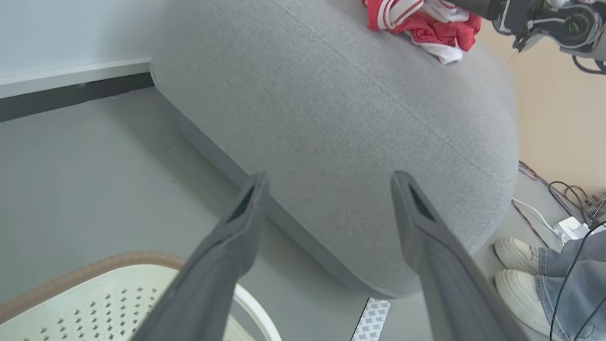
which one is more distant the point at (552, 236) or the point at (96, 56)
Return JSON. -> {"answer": "point at (552, 236)"}
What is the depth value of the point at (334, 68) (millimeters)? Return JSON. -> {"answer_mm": 373}
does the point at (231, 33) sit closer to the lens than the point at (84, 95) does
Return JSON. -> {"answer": true}
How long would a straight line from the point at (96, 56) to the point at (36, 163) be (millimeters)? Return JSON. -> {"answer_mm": 203}
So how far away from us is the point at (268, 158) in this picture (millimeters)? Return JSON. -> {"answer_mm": 431}
